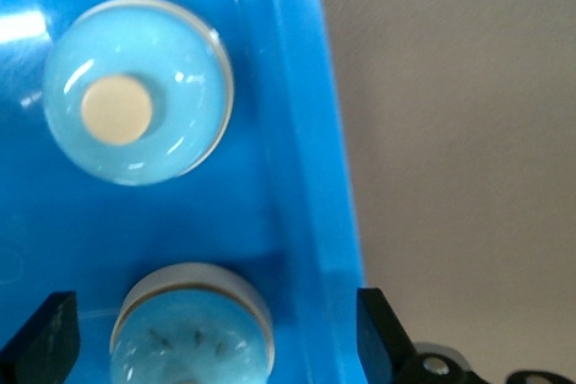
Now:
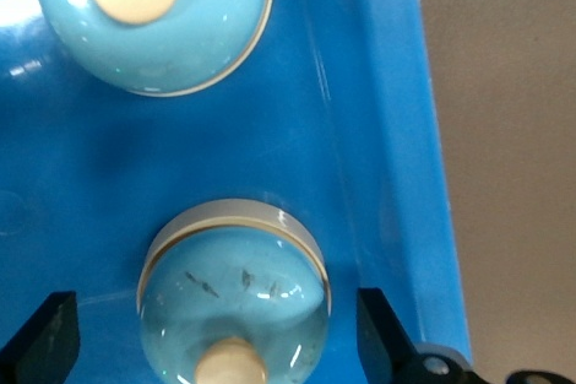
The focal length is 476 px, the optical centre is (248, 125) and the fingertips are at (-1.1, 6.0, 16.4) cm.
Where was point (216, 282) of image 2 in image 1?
[173, 339]
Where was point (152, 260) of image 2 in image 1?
[125, 312]
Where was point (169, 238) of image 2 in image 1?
[140, 295]
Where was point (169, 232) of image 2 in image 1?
[141, 289]
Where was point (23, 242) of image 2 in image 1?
[18, 290]
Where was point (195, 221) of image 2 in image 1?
[162, 282]
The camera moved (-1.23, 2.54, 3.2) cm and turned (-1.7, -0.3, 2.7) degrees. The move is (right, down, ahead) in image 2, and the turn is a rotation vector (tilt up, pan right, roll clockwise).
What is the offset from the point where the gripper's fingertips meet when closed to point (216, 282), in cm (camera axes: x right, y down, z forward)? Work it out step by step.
In image 1: (173, 339)
Lens distortion: small
Without the rotation = (173, 339) rotated by (1.7, 0.3, -2.7) degrees = (186, 325)
Disparity in y = 325 - 282 = 43 px
Pixels from centre = 325 - 125 = 200 px
Depth = (focal length * move down - pixels from centre * move ahead) / disparity = (476 * 2.54 - 200 * 3.2) / 43 = (1209.04 - 640) / 43 = 569.04 / 43 = 13.2 cm
Right of the camera = (x - centre x) * depth / focal length = (216 - 248) * 13.2 / 476 = -0.9 cm
Down from the camera = (y - centre y) * depth / focal length = (282 - 125) * 13.2 / 476 = 4.4 cm
From the fingertips = (right, down, depth) - fingertips = (-0.9, 4.4, 13.2) - (-1.1, 6.0, 16.4) = (0.2, -1.6, -3.2) cm
Is that point where the fingertips would close? no
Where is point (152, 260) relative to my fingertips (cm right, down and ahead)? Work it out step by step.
In image 1: (125, 312)
Lens distortion: small
Without the rotation = (125, 312) rotated by (1.7, 0.3, -2.7) degrees = (138, 301)
Disparity in y = 301 - 260 = 41 px
Pixels from centre = 301 - 125 = 176 px
Depth = (focal length * move down - pixels from centre * move ahead) / disparity = (476 * 2.54 - 176 * 3.2) / 41 = (1209.04 - 563.2) / 41 = 645.84 / 41 = 15.8 cm
Right of the camera = (x - centre x) * depth / focal length = (152 - 248) * 15.8 / 476 = -3.2 cm
Down from the camera = (y - centre y) * depth / focal length = (260 - 125) * 15.8 / 476 = 4.5 cm
From the fingertips = (right, down, depth) - fingertips = (-3.2, 4.5, 15.8) - (-1.1, 6.0, 16.4) = (-2.1, -1.5, -0.6) cm
Is that point where the fingertips would close? maybe
